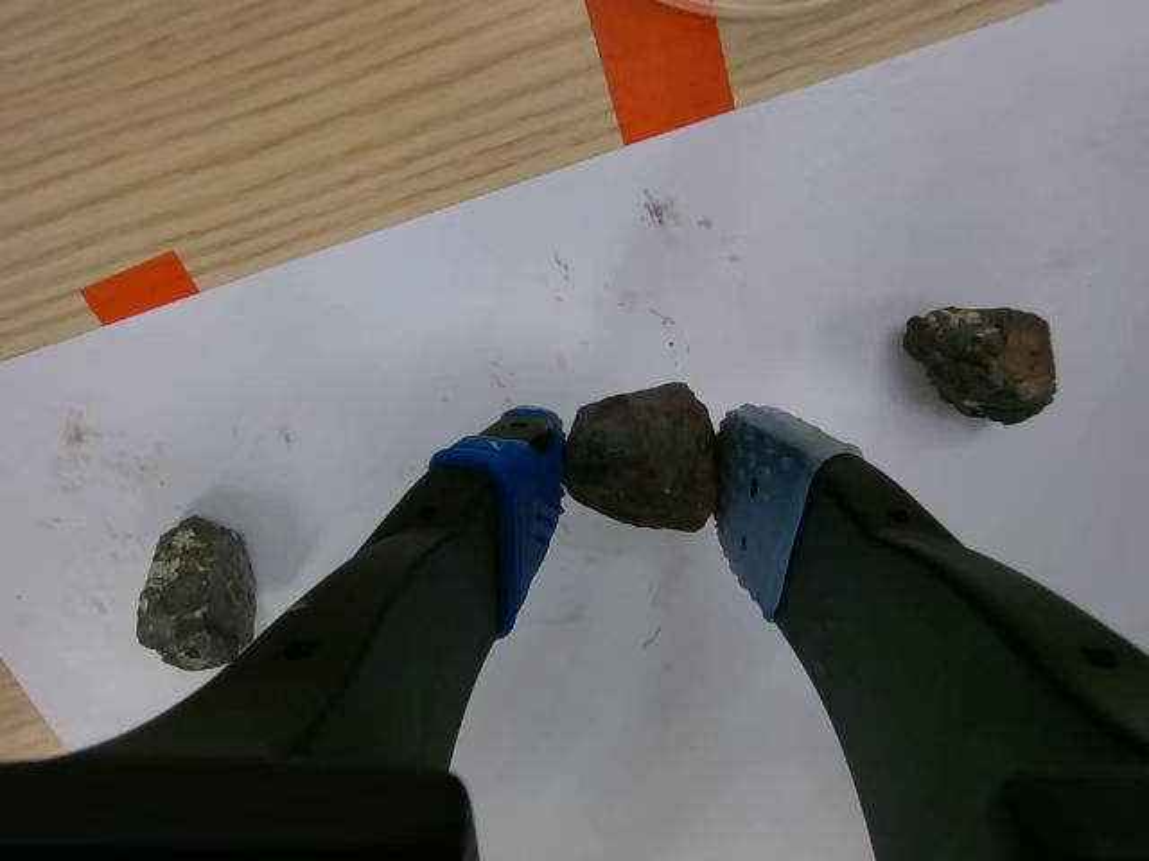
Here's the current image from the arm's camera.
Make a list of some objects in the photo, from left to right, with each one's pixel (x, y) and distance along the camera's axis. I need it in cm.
gray rock: [198, 600], 13.1 cm
white paper sheet: [638, 704], 16.3 cm

